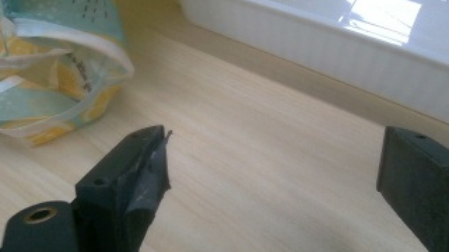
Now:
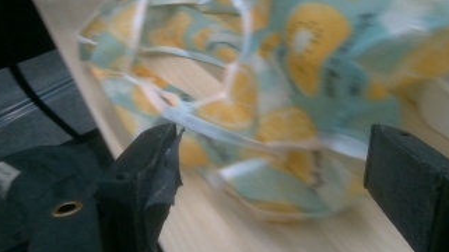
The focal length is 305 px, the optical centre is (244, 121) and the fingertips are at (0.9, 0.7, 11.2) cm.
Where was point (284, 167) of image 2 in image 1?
[43, 86]
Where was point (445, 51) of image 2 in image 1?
out of view
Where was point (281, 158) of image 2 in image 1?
[36, 76]
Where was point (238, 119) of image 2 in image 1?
out of view
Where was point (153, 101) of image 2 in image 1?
out of view
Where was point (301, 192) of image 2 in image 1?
[69, 109]
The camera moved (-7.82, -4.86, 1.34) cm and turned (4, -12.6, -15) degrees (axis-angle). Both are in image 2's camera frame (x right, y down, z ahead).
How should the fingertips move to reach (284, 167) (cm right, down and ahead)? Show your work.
Match in image 1: (43, 86)
Lens distortion: small
Without the rotation = (43, 86) rotated by (-4, 12.6, 15) degrees = (140, 73)
Disparity in x = 140 - 284 = -144 px
Pixels from centre = 140 - 244 = -104 px
Depth = (focal length * move right - pixels from centre * move ahead) / disparity = (305 * (-7.82) - (-104) * 1.34) / (-144) = (-2385.1 - (-139.36)) / (-144) = -2245.74 / (-144) = 15.6 cm
Right of the camera = (x - centre x) * depth / focal length = (284 - 244) * 15.6 / 305 = 2.0 cm
Down from the camera = (y - centre y) * depth / focal length = (167 - 121) * 15.6 / 305 = 2.4 cm
From the fingertips = (right, down, depth) - fingertips = (2.0, 2.4, 15.6) - (0.9, 0.7, 11.2) = (1.1, 1.7, 4.4) cm
Would the fingertips close on that exact spot? no
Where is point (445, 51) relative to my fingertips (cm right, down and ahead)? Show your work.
Match in image 1: out of view, so can't triangulate
Estimated depth ~ 13.7 cm
Right of the camera = (x - centre x) * depth / focal length = (445 - 244) * 13.7 / 305 = 9.0 cm
Down from the camera = (y - centre y) * depth / focal length = (51 - 121) * 13.7 / 305 = -3.1 cm
From the fingertips = (right, down, depth) - fingertips = (9.0, -3.1, 13.7) - (0.9, 0.7, 11.2) = (8.1, -3.8, 2.5) cm
Would the fingertips close on that exact spot? no
